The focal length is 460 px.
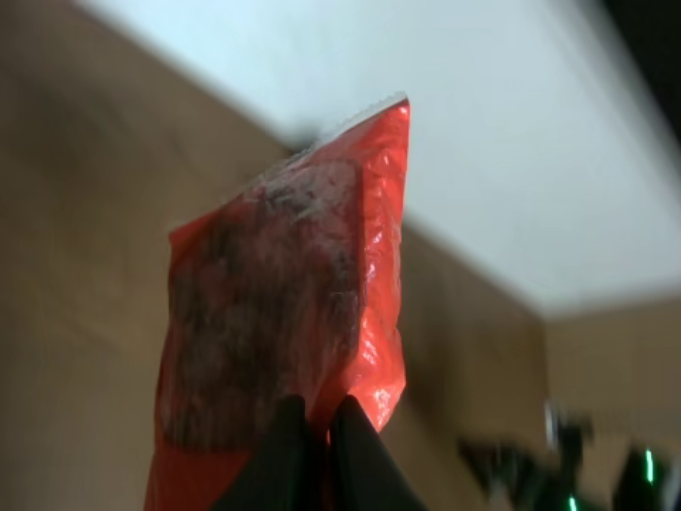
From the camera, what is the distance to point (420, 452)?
2.366 ft

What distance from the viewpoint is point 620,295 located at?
1.090 m

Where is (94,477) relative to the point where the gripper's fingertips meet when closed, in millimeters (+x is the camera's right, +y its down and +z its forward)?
(-211, 163, 297)

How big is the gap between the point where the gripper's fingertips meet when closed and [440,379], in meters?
0.755

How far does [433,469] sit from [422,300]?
27.5 centimetres

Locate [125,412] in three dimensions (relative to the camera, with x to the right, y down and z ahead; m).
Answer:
(-0.204, 0.149, 0.424)

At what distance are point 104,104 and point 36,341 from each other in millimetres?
258

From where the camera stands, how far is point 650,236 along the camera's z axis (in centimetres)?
91.2

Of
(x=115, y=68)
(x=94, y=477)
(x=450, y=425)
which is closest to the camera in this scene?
(x=94, y=477)

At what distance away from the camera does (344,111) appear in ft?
2.158

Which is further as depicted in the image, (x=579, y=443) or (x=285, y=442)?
(x=579, y=443)

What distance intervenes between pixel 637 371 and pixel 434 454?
0.558m

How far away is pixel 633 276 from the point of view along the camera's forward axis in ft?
3.427

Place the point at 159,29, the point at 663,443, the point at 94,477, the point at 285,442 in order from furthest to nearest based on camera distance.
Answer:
the point at 663,443 > the point at 159,29 > the point at 94,477 > the point at 285,442

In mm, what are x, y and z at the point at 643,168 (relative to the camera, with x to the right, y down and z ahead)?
(481, -139, 756)

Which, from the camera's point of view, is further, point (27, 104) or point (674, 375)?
point (674, 375)

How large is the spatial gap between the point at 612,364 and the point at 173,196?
1.002m

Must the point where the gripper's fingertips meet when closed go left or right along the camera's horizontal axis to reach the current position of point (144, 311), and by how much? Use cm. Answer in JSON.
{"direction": "left", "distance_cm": 19.6}

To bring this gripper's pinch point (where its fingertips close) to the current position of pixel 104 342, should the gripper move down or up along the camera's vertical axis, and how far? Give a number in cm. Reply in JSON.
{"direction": "down", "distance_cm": 5.0}

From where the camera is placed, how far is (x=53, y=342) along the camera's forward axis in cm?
39.4

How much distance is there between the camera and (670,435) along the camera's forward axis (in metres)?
0.940

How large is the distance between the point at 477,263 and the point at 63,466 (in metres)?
0.840

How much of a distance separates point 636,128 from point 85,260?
745 mm

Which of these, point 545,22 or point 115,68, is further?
point 545,22

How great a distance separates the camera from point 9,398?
36.1cm

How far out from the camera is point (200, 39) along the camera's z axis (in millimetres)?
557

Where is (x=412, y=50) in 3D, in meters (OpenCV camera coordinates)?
(0.088, -0.256, 0.579)
